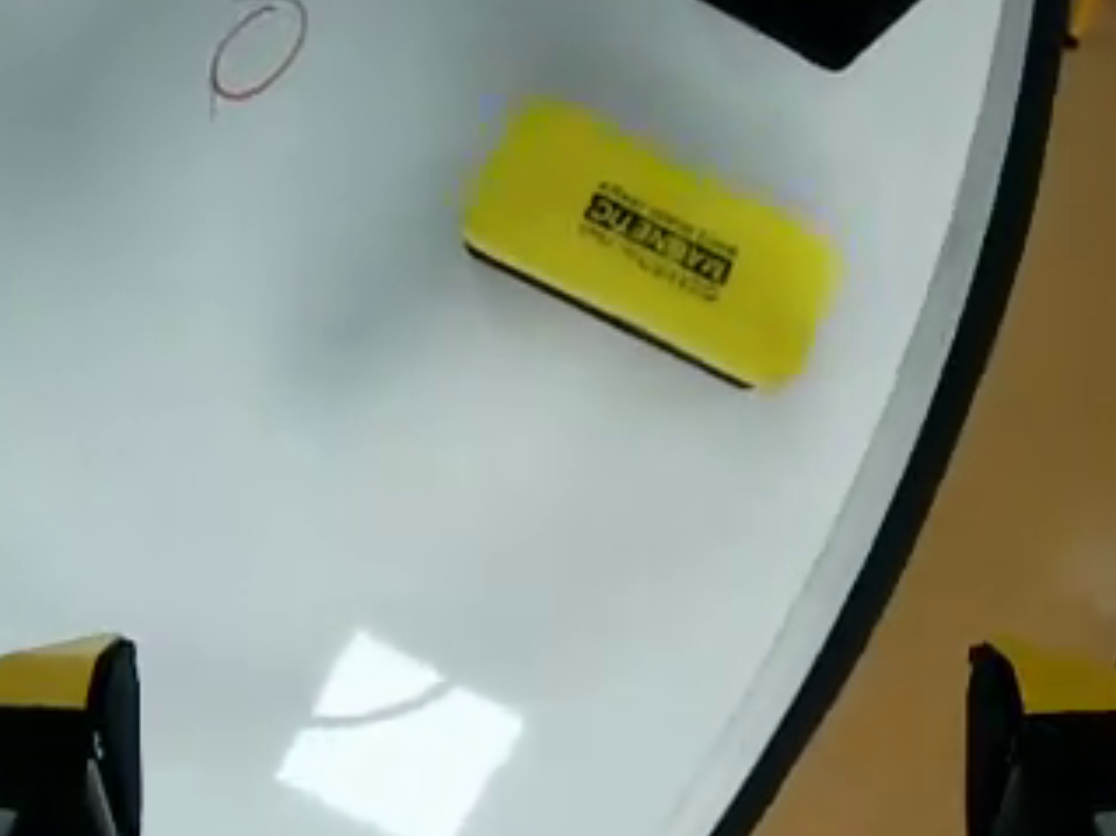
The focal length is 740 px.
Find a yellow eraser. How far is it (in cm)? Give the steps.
Position in the image: (641, 239)
Edges: (488, 162), (817, 326)
Size in pixels = sqrt((817 - 488)^2 + (326 - 162)^2) = 368 px
Actual size ≈ 10.9 cm
Distance = focal length * actual size / size in pixels = 740 * 10.9 / 368 = 21.9 cm
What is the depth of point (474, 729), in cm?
21.1
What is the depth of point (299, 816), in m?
0.199
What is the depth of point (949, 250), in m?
0.254
